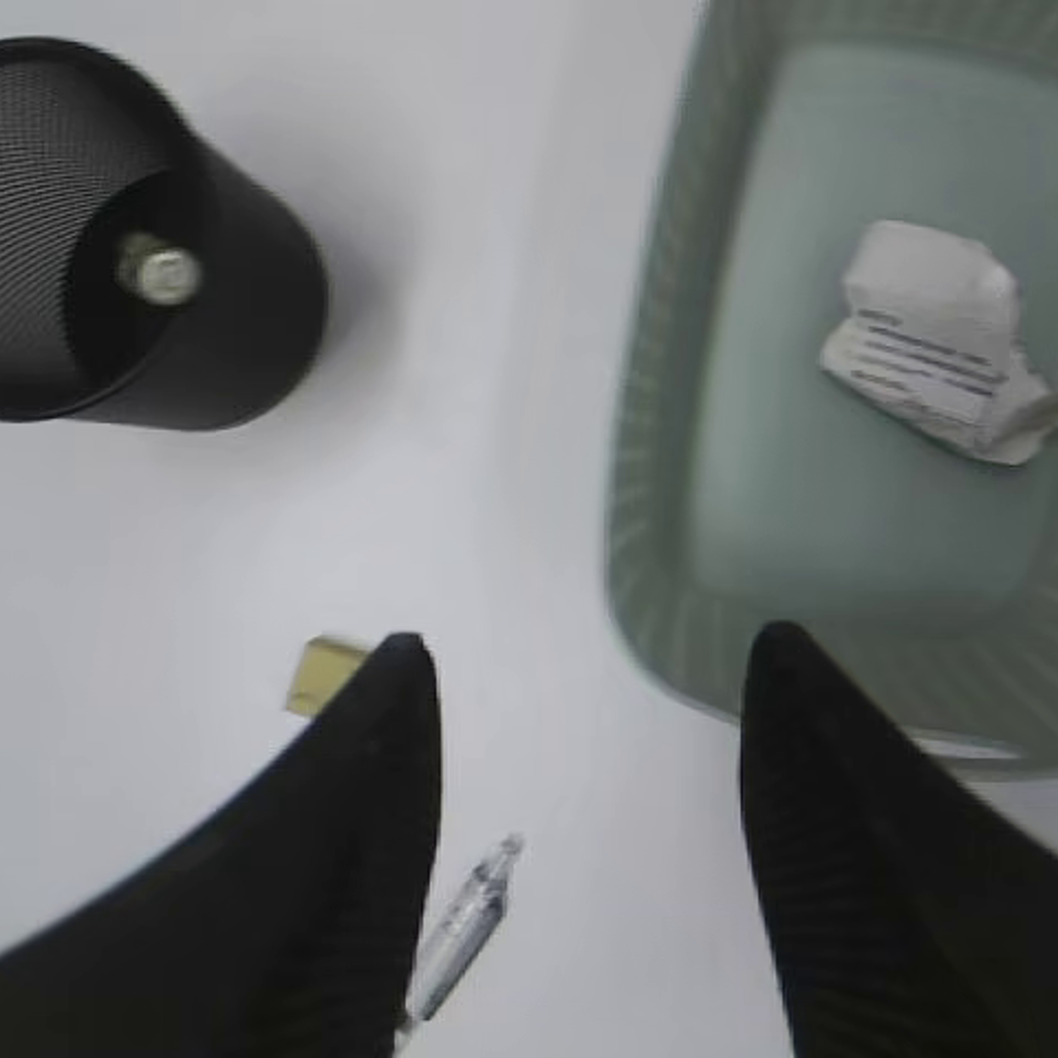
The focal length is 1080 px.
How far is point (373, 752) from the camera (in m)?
0.091
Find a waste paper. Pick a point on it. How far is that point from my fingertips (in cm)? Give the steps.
Where the fingertips would meet: pixel (598, 714), depth: about 12.1 cm
Waste paper: pixel (935, 340), depth: about 30.3 cm
Forward = object depth - fingertip depth = 30.3 - 12.1 = 18.2 cm
Right of the fingertips: about 9.3 cm
Down from the fingertips: about -6.7 cm
Total distance = sqrt(forward^2 + right^2 + down^2) = sqrt(18.2^2 + 9.3^2 + (-6.7)^2) = 21.5 cm
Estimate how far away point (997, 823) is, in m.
0.082
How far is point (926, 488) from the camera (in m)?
0.328
